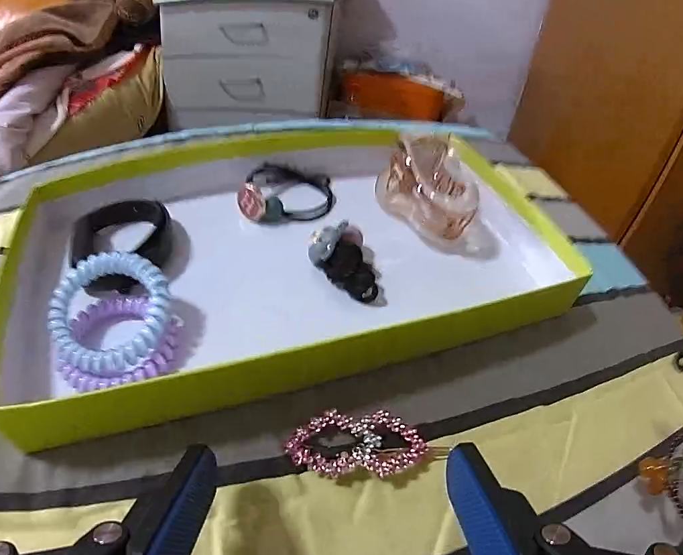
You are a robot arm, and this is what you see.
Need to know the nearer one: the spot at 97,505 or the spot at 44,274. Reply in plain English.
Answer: Of the spot at 97,505 and the spot at 44,274, nearest the camera position is the spot at 97,505.
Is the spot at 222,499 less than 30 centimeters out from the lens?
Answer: Yes.
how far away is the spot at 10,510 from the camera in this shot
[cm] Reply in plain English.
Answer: Measured from the camera, the spot at 10,510 is 9.6 centimeters away.
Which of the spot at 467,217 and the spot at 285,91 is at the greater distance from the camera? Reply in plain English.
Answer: Of the two, the spot at 467,217 and the spot at 285,91, the farther is the spot at 285,91.
